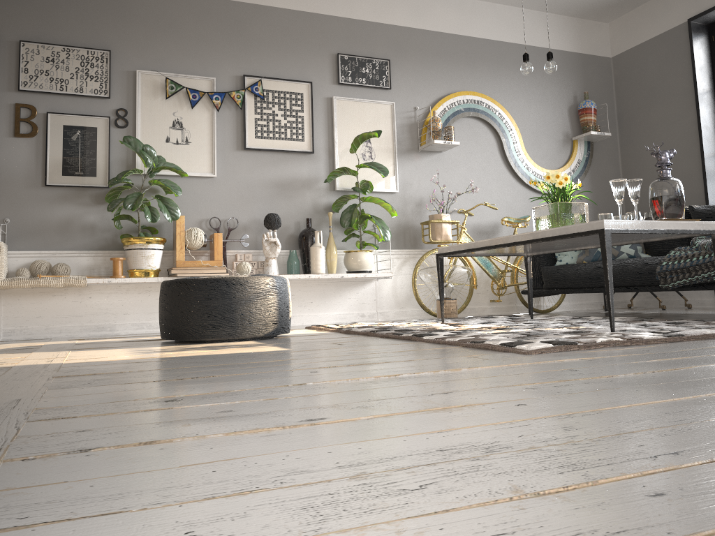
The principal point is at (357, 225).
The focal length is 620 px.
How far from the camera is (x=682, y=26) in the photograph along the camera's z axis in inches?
225

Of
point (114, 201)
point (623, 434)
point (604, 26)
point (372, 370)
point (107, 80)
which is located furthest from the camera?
point (604, 26)

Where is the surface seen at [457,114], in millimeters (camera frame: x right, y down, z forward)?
(917, -1016, 5653)

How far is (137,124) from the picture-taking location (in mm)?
4565

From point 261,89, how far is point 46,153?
1.65 meters

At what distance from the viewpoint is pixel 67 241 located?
14.2 feet

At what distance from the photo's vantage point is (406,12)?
18.4 feet

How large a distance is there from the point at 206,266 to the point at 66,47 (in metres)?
1.87

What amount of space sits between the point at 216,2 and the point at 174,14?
36 cm

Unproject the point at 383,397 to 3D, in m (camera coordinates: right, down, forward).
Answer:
(0.06, 0.37, 1.31)

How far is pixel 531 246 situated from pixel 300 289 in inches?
81.5

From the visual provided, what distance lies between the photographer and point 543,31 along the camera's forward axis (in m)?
6.21

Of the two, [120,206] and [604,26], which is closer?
[120,206]

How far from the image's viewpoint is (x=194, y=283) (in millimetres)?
3193

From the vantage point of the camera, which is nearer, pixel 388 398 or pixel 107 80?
pixel 388 398

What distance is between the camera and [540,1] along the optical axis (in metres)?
6.01

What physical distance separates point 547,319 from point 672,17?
3608 millimetres

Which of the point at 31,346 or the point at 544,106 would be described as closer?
the point at 31,346

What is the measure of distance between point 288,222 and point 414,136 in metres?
1.41

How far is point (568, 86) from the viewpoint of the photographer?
6.25 metres

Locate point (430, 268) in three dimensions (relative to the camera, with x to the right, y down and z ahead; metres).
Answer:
(0.57, 0.33, 4.85)

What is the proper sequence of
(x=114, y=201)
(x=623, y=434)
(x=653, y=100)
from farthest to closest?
(x=653, y=100) → (x=114, y=201) → (x=623, y=434)

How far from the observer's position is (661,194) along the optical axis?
3002mm
